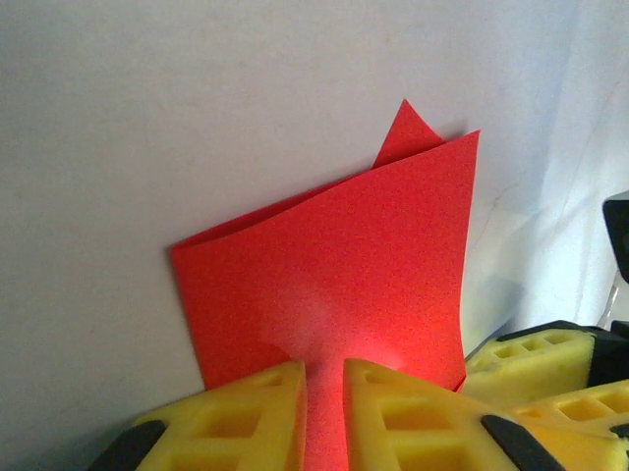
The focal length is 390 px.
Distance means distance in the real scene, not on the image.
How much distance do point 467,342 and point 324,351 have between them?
101mm

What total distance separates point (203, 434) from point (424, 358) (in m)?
0.092

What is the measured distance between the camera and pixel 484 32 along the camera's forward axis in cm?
10.9

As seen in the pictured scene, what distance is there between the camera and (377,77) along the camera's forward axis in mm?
84

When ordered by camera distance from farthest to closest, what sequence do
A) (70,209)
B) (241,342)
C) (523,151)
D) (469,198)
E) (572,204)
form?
(572,204) → (523,151) → (469,198) → (241,342) → (70,209)

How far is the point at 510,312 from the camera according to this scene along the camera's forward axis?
0.205m

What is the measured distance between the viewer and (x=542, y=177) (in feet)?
0.591

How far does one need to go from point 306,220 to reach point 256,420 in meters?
0.039

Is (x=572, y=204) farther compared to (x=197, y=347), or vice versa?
(x=572, y=204)

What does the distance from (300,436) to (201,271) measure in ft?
0.127

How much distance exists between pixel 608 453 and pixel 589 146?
185mm

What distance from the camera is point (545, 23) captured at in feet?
0.448

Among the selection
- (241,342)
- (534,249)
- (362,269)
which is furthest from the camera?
(534,249)

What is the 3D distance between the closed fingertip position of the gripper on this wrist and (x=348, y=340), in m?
0.013

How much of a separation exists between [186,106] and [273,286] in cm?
3.8

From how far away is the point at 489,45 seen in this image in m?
0.113

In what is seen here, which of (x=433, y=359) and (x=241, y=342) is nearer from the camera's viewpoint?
(x=241, y=342)

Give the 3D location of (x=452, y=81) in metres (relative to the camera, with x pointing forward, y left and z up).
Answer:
(0.105, -0.037, 0.042)

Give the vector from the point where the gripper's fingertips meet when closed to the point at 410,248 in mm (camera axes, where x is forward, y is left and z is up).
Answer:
(17, -26, 31)

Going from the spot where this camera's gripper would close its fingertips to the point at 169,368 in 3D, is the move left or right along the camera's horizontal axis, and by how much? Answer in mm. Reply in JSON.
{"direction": "left", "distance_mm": 27}

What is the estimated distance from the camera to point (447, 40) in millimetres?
98

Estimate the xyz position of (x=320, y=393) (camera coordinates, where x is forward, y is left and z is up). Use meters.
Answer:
(0.099, -0.002, -0.041)

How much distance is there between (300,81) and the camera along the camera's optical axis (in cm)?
7.0

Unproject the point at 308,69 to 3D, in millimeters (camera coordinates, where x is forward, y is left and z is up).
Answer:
(70, 1, 30)

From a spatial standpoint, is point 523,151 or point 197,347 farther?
point 523,151

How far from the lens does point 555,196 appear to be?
0.671 ft

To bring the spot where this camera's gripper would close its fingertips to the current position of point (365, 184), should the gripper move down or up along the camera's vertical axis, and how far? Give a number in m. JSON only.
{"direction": "up", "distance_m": 0.046}
